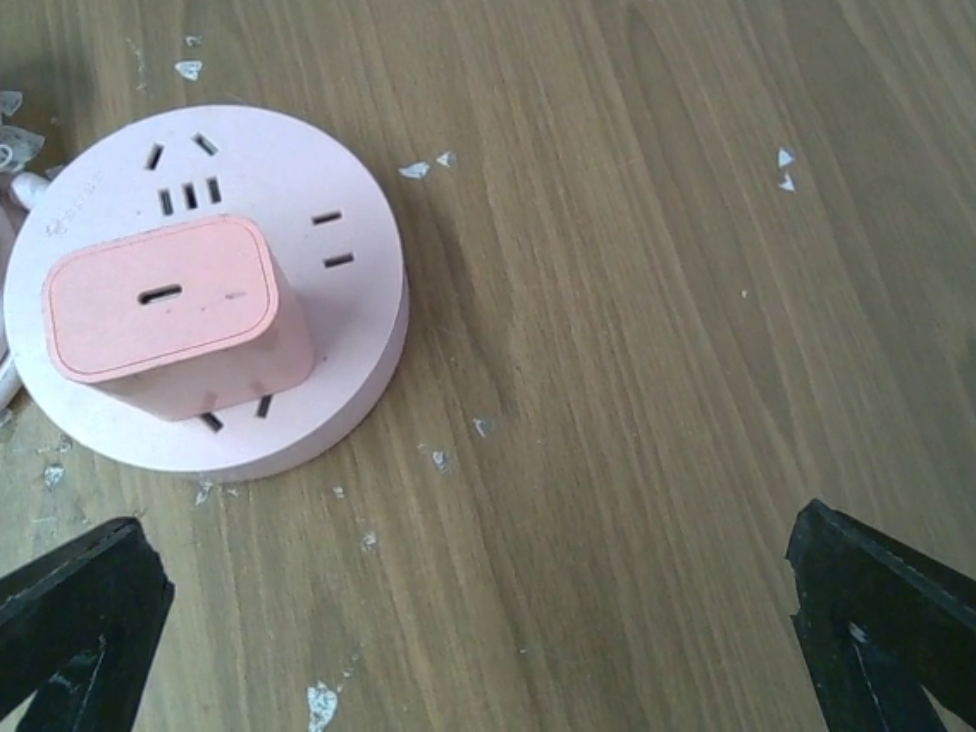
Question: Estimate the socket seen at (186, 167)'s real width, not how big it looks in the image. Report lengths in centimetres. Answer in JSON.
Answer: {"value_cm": 10.0}

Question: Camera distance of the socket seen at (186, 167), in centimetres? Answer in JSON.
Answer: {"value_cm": 18.0}

